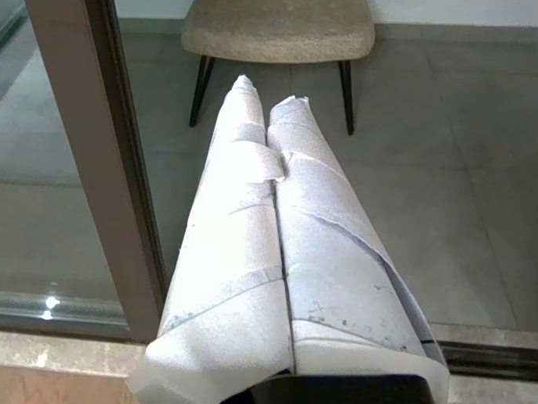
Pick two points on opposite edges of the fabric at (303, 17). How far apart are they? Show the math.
True size ≈ 63.3 cm
Endpoints: (186, 17), (372, 18)
Apparent size = sqrt((372 - 186)^2 + (18 - 17)^2) = 186 px
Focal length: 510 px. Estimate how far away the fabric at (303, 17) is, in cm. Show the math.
Depth = focal length * true size / apparent size = 510 * 63.3 / 186 = 173.6 cm
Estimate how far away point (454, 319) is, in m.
1.351
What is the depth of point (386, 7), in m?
2.287
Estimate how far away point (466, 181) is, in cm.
168.8
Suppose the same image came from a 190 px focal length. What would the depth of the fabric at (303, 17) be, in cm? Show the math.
Depth = focal length * true size / apparent size = 190 * 63.3 / 186 = 64.7 cm
